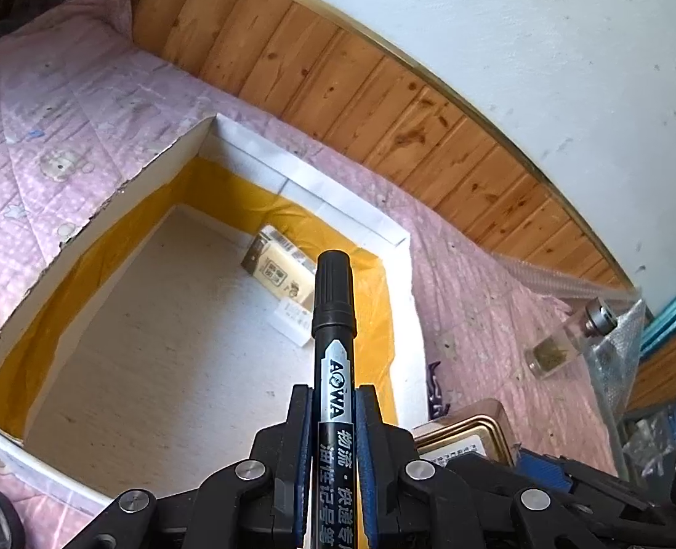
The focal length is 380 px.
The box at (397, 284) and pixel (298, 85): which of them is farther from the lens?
Probably pixel (298, 85).
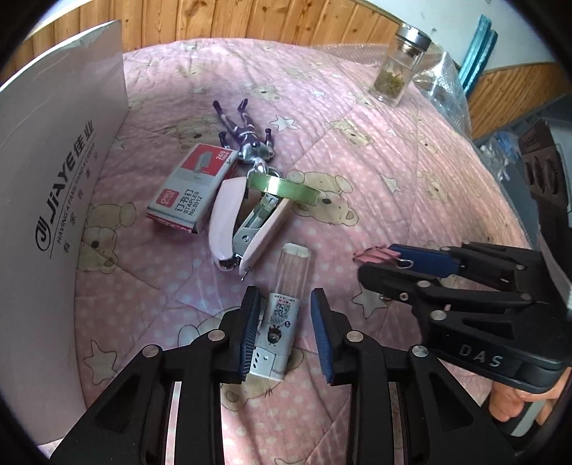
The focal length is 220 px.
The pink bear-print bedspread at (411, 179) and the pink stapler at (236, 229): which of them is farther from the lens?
Probably the pink bear-print bedspread.
